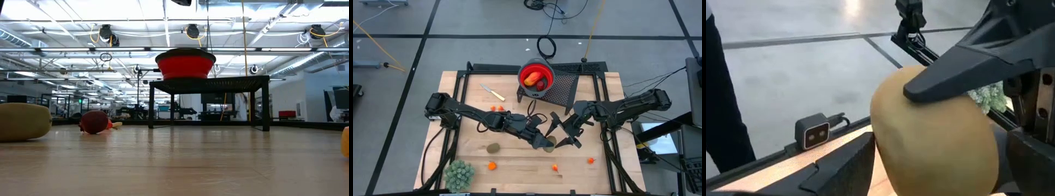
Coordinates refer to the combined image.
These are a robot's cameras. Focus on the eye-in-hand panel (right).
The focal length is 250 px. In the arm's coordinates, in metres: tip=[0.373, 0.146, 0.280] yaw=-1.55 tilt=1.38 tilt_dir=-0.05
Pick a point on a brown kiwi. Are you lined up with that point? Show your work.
Brown kiwi: at (934, 143)
Where the gripper would land if lowered vertically: (939, 140)
Offset right in the image ≈ -0.008 m
Offset up in the image ≈ -0.015 m
Image right, in the arm's axes = (cos(yaw), sin(yaw)) = (cos(-1.55), sin(-1.55)) = (0.021, -1.000)
Image up, in the arm's axes = (-sin(yaw), cos(yaw)) = (1.000, 0.021)
Move = offset right × image right + offset up × image up = -0.008 × (0.021, -1.000) + (-0.015) × (1.000, 0.021) = (-0.015, 0.008) m
New position = tip + move = (0.373, 0.146) + (-0.015, 0.008) = (0.358, 0.154) m
Length of the move = √((-0.015)² + 0.008²) = 0.017 m
Lined up (within 0.02 m)? 0.017 < 0.02, so yes
